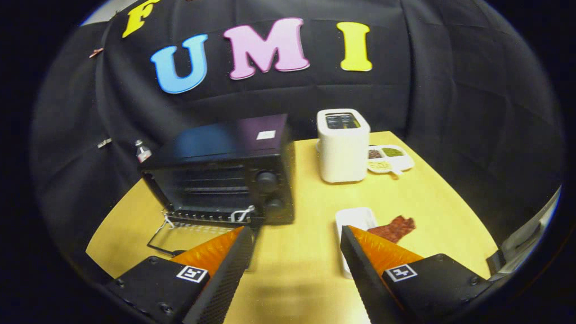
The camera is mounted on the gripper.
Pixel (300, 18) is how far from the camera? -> 58.3 cm
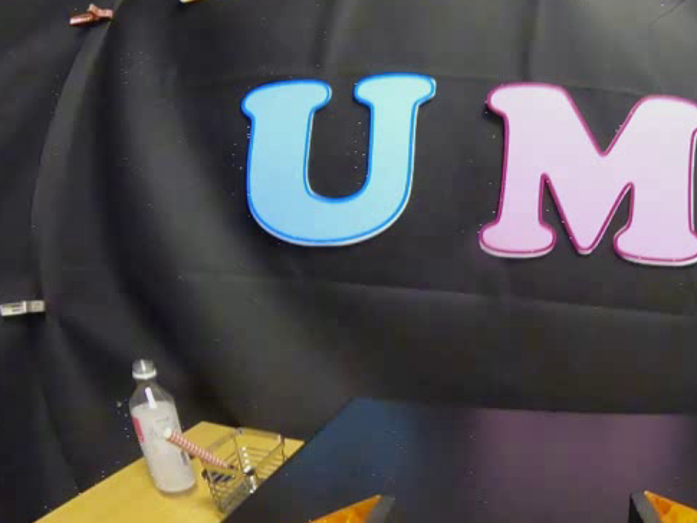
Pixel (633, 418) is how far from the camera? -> 28.5 cm
